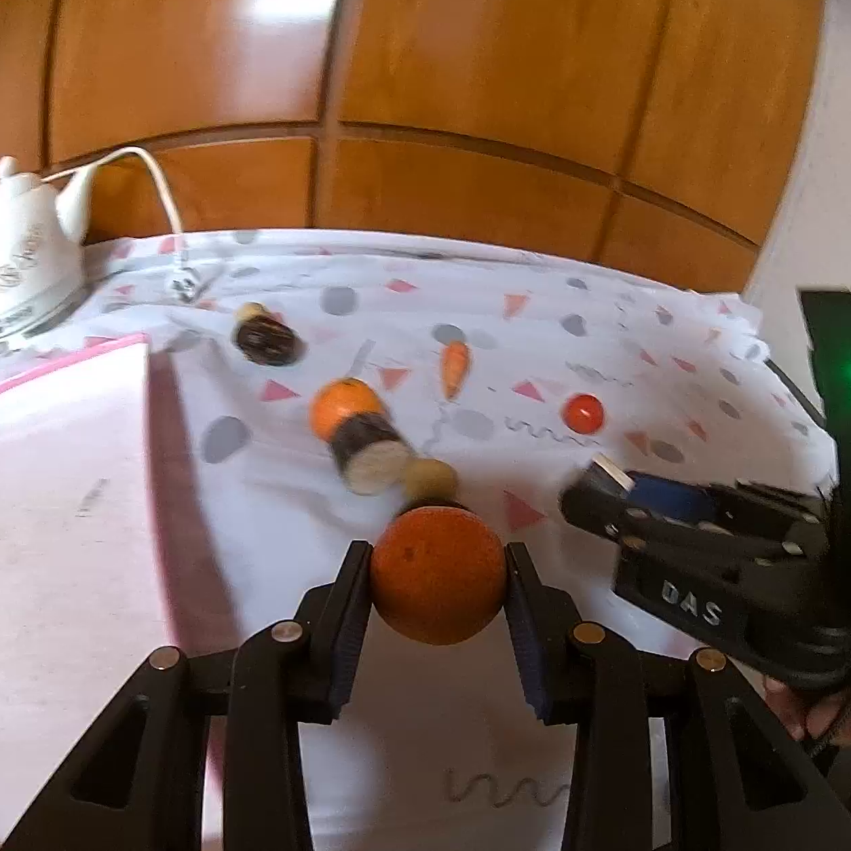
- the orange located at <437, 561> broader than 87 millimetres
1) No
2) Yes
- 1
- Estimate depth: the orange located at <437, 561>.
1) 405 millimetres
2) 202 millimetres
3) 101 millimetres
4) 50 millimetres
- 3
